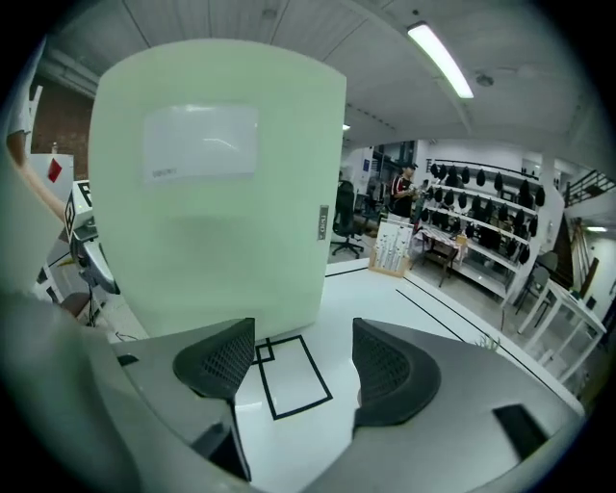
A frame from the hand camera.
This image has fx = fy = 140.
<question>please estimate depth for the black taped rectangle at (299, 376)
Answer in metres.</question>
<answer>It's roughly 0.147 metres from the lens.</answer>
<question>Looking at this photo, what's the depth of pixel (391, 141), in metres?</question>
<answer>About 3.070 metres.</answer>
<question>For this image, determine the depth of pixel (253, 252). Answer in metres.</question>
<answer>Roughly 0.135 metres from the viewpoint.</answer>
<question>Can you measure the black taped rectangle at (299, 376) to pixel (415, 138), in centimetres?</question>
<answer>448.3 centimetres or so.</answer>
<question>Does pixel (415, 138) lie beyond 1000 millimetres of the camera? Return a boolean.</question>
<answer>True</answer>
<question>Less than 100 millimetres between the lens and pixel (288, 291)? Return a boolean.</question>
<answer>False</answer>
